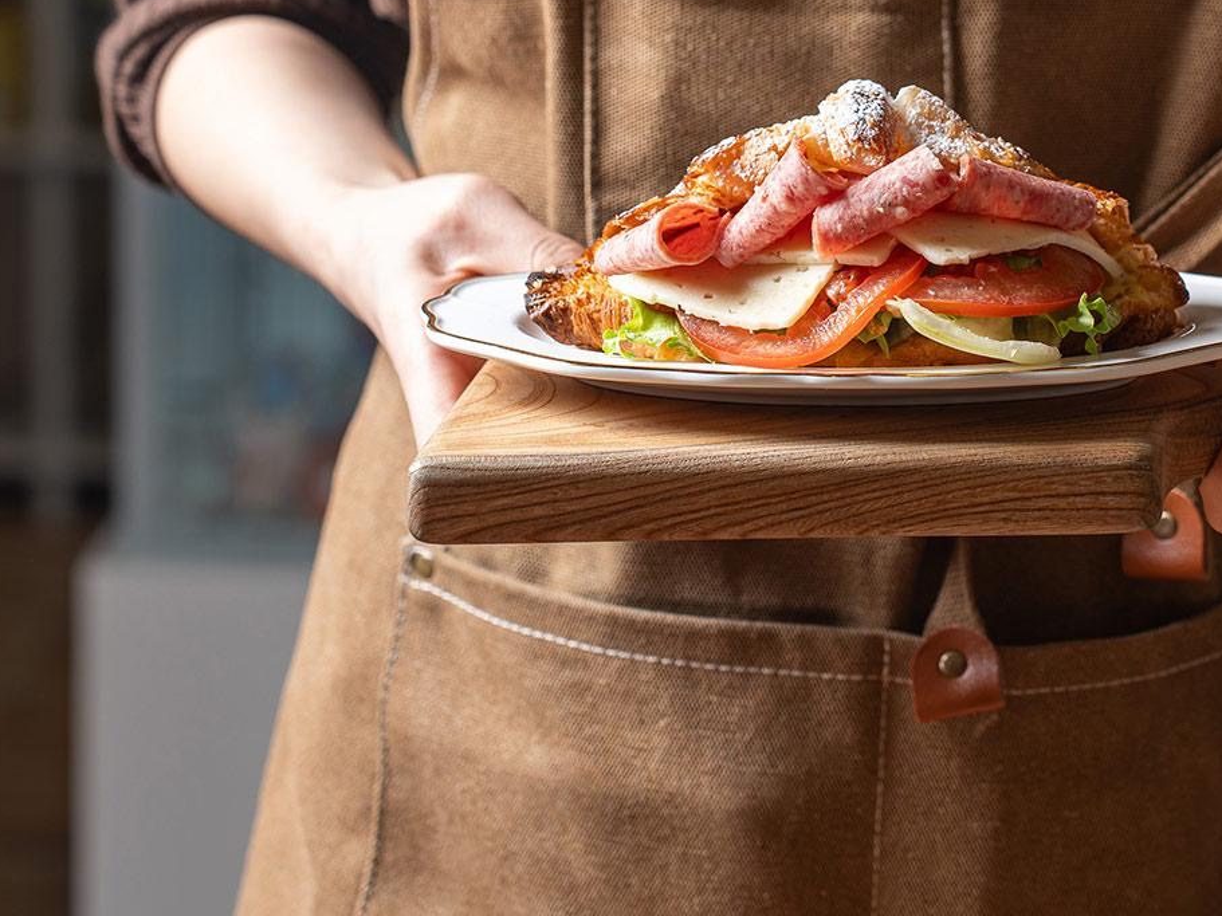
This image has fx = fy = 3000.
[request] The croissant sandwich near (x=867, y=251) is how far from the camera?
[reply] 81.6 centimeters
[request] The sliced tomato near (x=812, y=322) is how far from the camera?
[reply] 81.2 centimeters
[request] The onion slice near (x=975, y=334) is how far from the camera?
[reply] 80.1 centimeters
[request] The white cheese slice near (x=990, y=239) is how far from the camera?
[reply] 82.3 centimeters
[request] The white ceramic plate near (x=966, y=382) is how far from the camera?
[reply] 75.1 centimeters
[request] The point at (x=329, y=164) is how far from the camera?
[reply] 96.8 centimeters
